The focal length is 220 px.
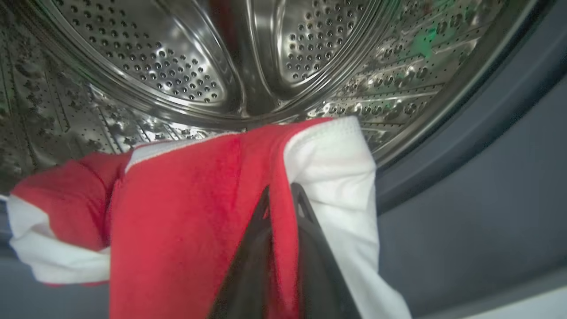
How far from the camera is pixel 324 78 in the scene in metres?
0.350

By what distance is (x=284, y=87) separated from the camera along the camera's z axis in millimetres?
364

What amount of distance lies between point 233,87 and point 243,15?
0.106 metres

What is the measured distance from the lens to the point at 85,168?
0.471 ft

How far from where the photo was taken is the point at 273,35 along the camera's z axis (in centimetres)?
31.7

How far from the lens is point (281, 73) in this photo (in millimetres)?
353

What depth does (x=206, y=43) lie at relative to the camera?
1.056 ft

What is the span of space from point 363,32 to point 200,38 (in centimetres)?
24.1

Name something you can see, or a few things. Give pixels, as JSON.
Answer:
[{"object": "clothes", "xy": [186, 190]}, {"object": "steel drum", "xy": [177, 66]}]

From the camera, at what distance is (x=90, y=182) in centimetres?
13.4

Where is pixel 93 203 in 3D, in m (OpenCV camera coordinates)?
(-0.111, 0.028, 0.123)

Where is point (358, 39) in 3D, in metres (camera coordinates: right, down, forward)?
(0.114, -0.172, 0.317)

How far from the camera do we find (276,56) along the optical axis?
0.337 m
